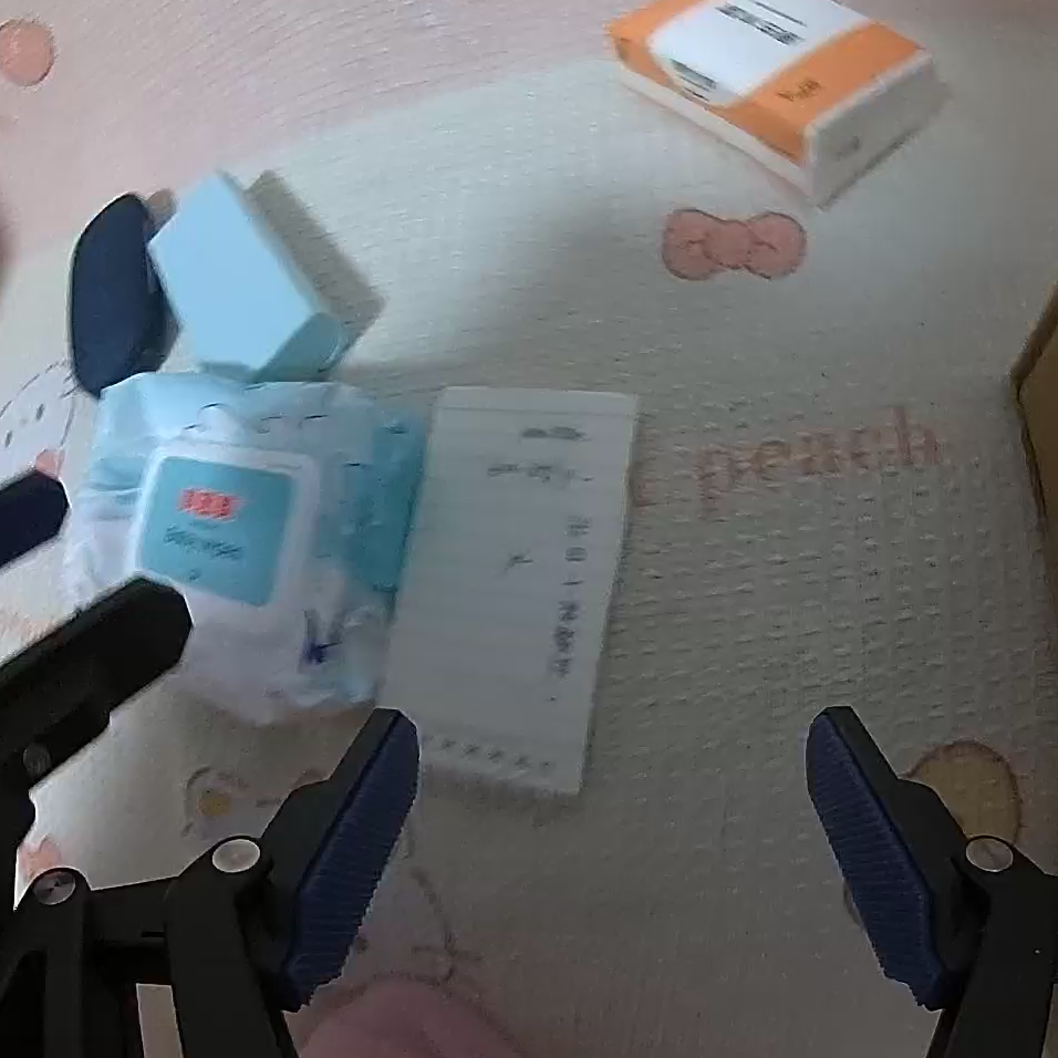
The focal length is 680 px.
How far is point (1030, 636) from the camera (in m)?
0.177
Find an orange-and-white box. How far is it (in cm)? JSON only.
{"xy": [779, 78], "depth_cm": 20.9}
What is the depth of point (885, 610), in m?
0.189
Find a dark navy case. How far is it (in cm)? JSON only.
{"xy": [112, 299], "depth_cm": 28.2}
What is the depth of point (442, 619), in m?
0.216
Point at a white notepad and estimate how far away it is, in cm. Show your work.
Location: (525, 563)
Edges: (474, 783), (541, 389)
Size in the image = √((541 - 474)² + (783 - 389)²) = 400 px
Actual size ≈ 13.2 cm
Distance from the camera = focal length × actual size / size in the image = 680 × 13.2 / 400 = 22.4 cm
